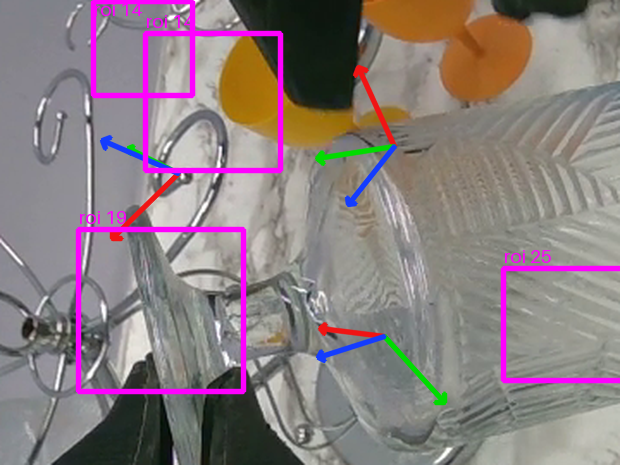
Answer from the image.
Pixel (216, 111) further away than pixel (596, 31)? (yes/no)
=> yes
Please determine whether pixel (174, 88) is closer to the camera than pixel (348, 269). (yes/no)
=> no
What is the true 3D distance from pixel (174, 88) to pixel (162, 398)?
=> 75.5cm
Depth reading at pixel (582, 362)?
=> 12.4cm
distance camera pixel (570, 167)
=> 12.7cm
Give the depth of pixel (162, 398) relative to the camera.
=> 11.5cm
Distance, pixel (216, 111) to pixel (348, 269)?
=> 66.4cm
